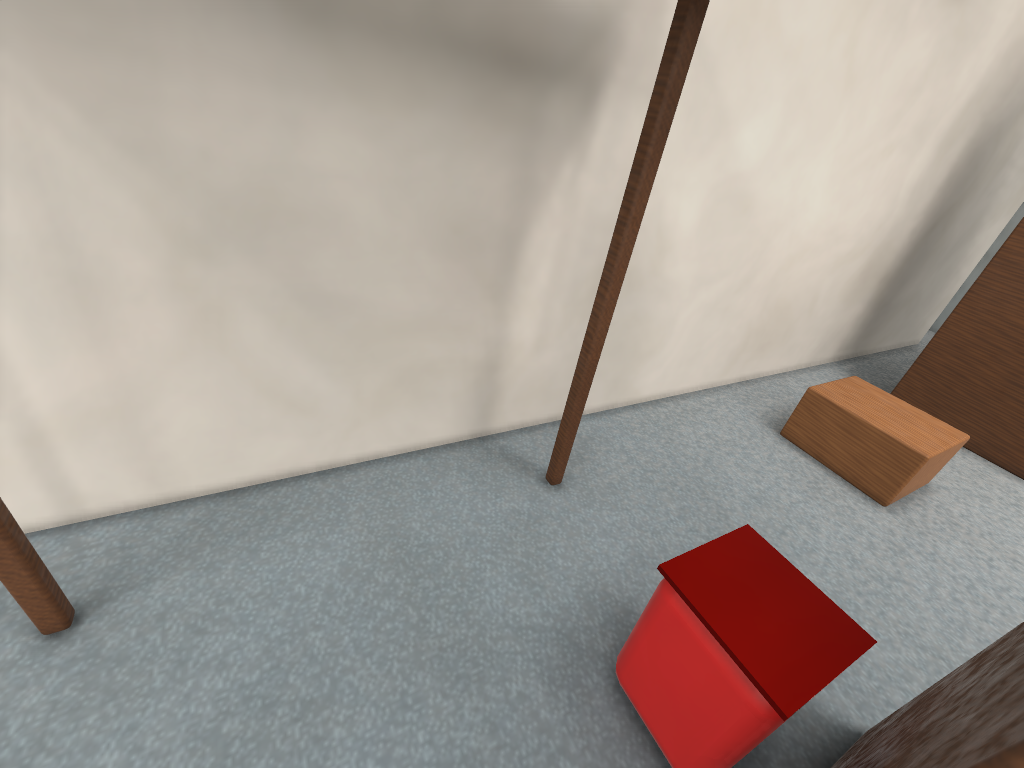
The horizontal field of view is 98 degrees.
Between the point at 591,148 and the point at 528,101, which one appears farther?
the point at 591,148

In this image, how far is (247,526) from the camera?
990 millimetres

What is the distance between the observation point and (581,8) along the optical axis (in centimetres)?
84.8

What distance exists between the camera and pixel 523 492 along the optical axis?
1.21m

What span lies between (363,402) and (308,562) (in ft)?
1.24

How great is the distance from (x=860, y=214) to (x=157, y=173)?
216.3cm

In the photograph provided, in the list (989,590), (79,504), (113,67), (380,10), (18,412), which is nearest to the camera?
(113,67)

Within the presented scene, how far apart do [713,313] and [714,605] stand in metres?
1.20

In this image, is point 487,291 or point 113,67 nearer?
point 113,67

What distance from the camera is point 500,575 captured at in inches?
38.92

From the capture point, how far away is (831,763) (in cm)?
78.5

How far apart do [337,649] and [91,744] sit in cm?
34.2

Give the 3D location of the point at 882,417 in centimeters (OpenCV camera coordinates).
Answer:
(120.4, 10.9, 143.8)

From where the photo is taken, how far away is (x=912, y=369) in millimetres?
1910

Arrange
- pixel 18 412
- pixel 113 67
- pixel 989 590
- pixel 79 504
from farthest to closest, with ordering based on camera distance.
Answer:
pixel 989 590 > pixel 79 504 > pixel 18 412 > pixel 113 67

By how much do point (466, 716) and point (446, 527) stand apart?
394 millimetres

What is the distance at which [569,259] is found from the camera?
3.812 feet

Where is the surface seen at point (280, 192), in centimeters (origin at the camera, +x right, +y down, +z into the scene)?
(-40.9, -33.9, 78.3)

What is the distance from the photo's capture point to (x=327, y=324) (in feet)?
3.13

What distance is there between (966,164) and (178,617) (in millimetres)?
3057

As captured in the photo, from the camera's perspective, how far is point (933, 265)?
89.64 inches

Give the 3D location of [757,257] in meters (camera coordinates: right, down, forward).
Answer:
(0.854, -0.440, 1.539)
